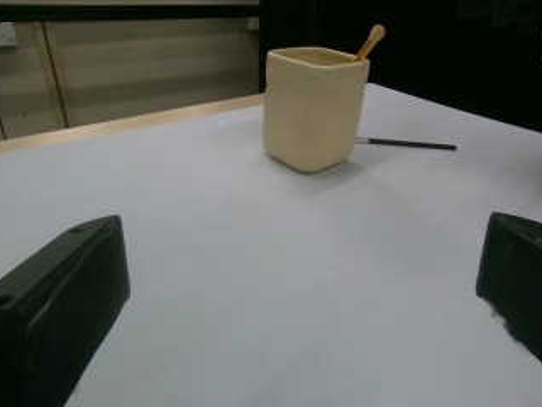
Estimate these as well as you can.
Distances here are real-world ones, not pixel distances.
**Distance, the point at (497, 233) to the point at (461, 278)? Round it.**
A straight line from the point at (497, 233) to the point at (461, 278) would be 21 cm long.

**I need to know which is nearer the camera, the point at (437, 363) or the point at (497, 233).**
Of the point at (497, 233) and the point at (437, 363), the one nearer the lens is the point at (497, 233).

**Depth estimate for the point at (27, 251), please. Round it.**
Measured from the camera, the point at (27, 251) is 25 cm away.

